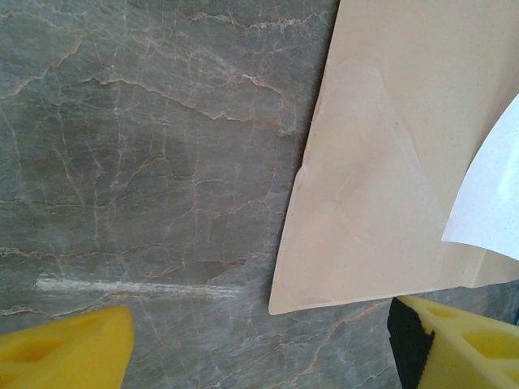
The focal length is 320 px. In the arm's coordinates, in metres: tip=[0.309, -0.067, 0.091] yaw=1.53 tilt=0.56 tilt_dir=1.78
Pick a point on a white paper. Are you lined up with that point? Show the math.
White paper: at (483, 220)
Where the gripper would land: (177, 222)
Offset right in the picture: about 0.293 m
Offset up in the picture: about -0.063 m
Picture right, in the arm's axes = (cos(yaw), sin(yaw)) = (cos(1.53), sin(1.53)) = (0.041, 0.999)
Picture up, in the arm's axes = (-sin(yaw), cos(yaw)) = (-0.999, 0.041)
Move = offset right * picture right + offset up * picture up = 0.293 * (0.041, 0.999) + (-0.063) * (-0.999, 0.041) = (0.075, 0.290) m
Goal = tip + move = (0.309, -0.067) + (0.075, 0.290) = (0.384, 0.223) m
Length of the move = sqrt(0.075^2 + 0.290^2) = 0.300 m
Lined up (within 0.02 m)? 0.300 >= 0.02, so no
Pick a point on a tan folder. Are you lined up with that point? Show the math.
Tan folder: at (420, 80)
Where the gripper would land: (177, 222)
Offset right in the picture: about 0.170 m
Offset up in the picture: about 0.066 m
Picture right, in the arm's axes = (cos(yaw), sin(yaw)) = (cos(1.53), sin(1.53)) = (0.041, 0.999)
Picture up, in the arm's axes = (-sin(yaw), cos(yaw)) = (-0.999, 0.041)
Move = offset right * picture right + offset up * picture up = 0.170 * (0.041, 0.999) + 0.066 * (-0.999, 0.041) = (-0.059, 0.173) m
Goal = tip + move = (0.309, -0.067) + (-0.059, 0.173) = (0.250, 0.106) m
Length of the move = sqrt((-0.059)^2 + 0.173^2) = 0.183 m
Lined up (within 0.02 m)? 0.183 >= 0.02, so no
